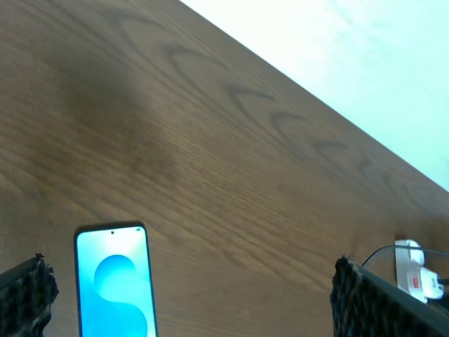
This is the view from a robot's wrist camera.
The fingertips would draw level with the phone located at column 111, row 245 after a forward move of 182 millimeters.
The lateral correction needed for the phone is to the left.
